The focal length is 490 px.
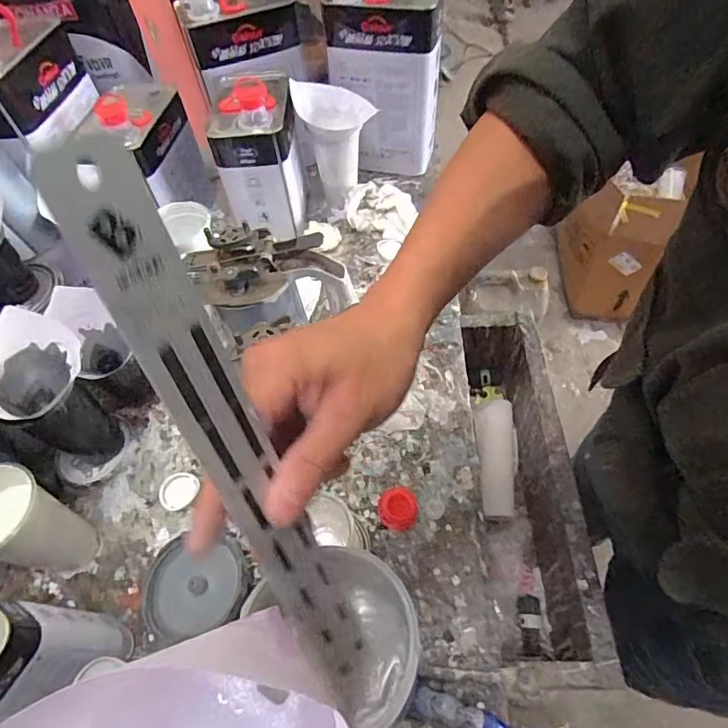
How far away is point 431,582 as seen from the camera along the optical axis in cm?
49.9

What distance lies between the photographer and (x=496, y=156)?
1.007 ft

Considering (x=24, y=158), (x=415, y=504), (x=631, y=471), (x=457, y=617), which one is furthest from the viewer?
(x=24, y=158)

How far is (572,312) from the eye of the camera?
175.4 cm

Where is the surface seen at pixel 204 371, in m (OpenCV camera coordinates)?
(-0.060, 0.003, 0.186)

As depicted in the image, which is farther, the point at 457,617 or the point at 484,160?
the point at 457,617

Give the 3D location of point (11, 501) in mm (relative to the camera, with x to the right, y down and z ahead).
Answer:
(-341, 133, 474)

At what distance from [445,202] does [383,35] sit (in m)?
0.564

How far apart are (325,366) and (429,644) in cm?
36.8

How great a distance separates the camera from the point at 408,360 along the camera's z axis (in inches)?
9.63

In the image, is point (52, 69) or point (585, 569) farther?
point (52, 69)

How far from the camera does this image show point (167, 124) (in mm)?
714

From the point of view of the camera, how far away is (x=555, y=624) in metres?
0.631

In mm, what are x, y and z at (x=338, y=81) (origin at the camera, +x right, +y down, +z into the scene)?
(-41, -444, 770)

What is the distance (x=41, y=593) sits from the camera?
518 millimetres

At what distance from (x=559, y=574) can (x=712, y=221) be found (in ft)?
1.537

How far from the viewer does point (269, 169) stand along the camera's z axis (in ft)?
2.269

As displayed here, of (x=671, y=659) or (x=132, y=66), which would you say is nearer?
(x=671, y=659)

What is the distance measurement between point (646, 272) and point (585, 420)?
589 mm

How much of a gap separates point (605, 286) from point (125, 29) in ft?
5.119

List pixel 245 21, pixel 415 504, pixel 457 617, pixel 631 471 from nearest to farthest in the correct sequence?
pixel 631 471, pixel 457 617, pixel 415 504, pixel 245 21

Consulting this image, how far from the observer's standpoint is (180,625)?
0.461 m

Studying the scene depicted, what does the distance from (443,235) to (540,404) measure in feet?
1.508
